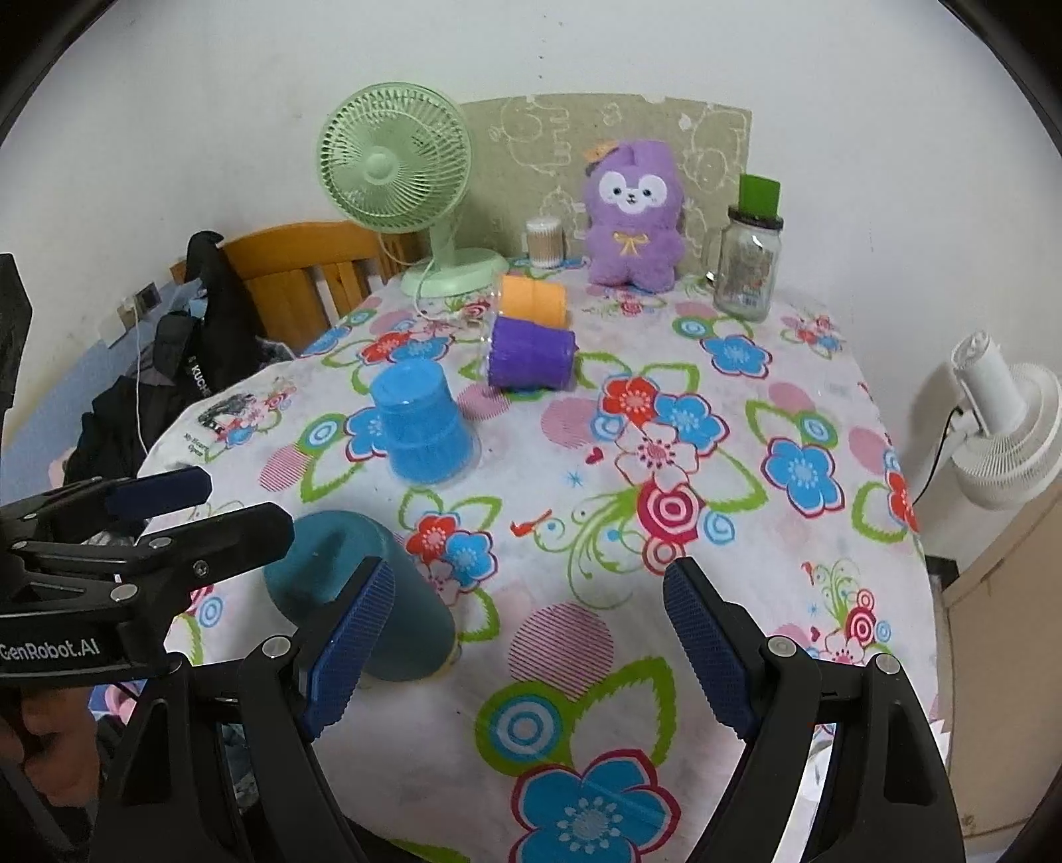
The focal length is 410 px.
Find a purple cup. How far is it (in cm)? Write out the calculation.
Position in the image: (529, 354)
Endpoints: (490, 350), (574, 363)
Apparent span = sqrt((574 - 490)^2 + (363 - 350)^2) = 85 px
True span ≈ 7.1 cm
Distance = focal length * true span / apparent span = 410 * 7.1 / 85 = 34.2 cm
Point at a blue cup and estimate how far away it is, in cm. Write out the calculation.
Position in the image: (429, 445)
Endpoints: (393, 366), (444, 479)
Apparent span = sqrt((444 - 393)^2 + (479 - 366)^2) = 124 px
True span ≈ 9.0 cm
Distance = focal length * true span / apparent span = 410 * 9.0 / 124 = 29.8 cm
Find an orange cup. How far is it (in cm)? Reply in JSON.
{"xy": [525, 298], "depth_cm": 40.1}
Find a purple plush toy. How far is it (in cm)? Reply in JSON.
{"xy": [632, 193], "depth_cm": 44.1}
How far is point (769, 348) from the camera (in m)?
0.403
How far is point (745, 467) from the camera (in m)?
0.288
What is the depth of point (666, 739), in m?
0.167
